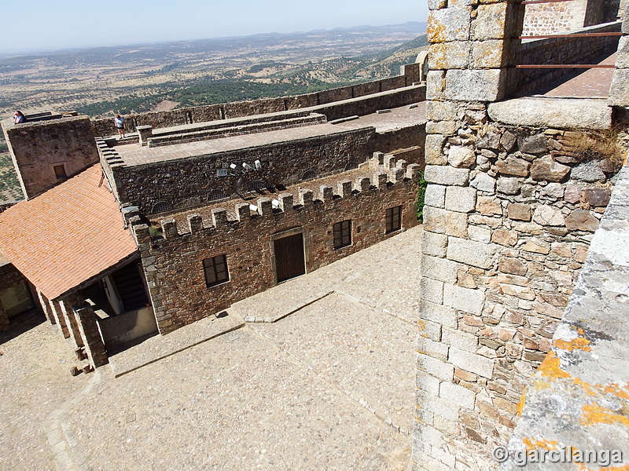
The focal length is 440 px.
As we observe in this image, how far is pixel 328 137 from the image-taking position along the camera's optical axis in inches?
616

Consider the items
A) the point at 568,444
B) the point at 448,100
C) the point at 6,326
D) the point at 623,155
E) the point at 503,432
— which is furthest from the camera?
the point at 6,326

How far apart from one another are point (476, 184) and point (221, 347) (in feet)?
29.4

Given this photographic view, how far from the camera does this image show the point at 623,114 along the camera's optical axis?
3146 mm

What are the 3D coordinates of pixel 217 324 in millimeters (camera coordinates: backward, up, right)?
(-12258, -2501, -2721)

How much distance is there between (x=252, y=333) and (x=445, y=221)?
27.9 ft

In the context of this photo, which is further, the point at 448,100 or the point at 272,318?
the point at 272,318

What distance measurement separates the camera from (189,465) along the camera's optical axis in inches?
316

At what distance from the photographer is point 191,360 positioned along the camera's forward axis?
1093cm

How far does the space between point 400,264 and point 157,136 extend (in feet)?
32.5

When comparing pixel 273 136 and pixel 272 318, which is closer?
pixel 272 318

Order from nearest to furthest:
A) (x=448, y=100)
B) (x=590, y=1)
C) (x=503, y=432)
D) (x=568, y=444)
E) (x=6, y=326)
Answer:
(x=568, y=444) → (x=448, y=100) → (x=503, y=432) → (x=590, y=1) → (x=6, y=326)

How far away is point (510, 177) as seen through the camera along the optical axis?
375 cm

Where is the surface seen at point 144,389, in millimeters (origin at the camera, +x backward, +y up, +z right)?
(-10086, -3562, -3925)

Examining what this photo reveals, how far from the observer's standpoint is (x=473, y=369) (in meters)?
4.61

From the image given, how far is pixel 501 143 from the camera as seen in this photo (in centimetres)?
370

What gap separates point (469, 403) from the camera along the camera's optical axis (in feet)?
15.7

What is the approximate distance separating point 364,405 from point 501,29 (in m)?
7.26

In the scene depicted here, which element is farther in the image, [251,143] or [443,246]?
[251,143]

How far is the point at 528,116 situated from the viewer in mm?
3467

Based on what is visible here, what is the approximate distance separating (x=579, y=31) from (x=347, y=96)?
16.0 m

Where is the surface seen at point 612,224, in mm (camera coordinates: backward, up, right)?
(-2293, 56, 1564)

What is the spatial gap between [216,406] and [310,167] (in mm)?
8908
